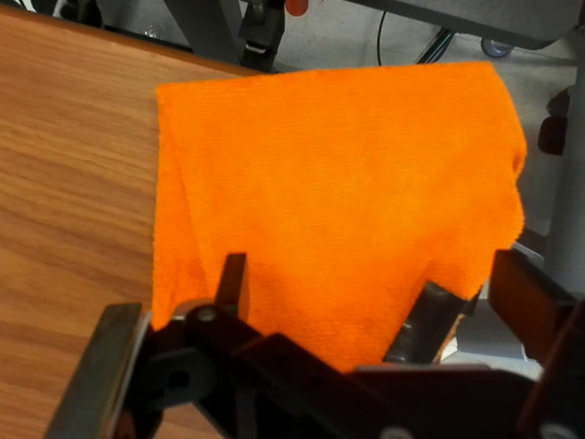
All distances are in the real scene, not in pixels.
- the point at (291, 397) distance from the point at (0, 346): 19.8 cm
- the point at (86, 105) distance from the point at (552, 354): 21.0 cm
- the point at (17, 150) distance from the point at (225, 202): 10.3 cm
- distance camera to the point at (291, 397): 8.0 cm
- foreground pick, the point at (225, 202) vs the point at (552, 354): The point at (552, 354)
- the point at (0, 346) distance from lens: 21.6 cm
